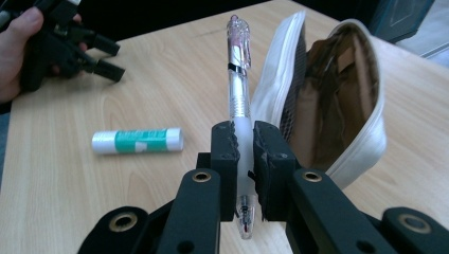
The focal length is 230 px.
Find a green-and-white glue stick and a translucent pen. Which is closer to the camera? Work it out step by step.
Green-and-white glue stick: at (112, 142), depth: about 24.8 cm
Translucent pen: at (238, 65), depth: about 13.5 cm
Comparison: 13.5 < 24.8
Closer: translucent pen
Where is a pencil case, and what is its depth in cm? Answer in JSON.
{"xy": [319, 97], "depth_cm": 27.4}
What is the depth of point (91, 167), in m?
0.254
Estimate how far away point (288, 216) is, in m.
0.076
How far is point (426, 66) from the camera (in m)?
0.355
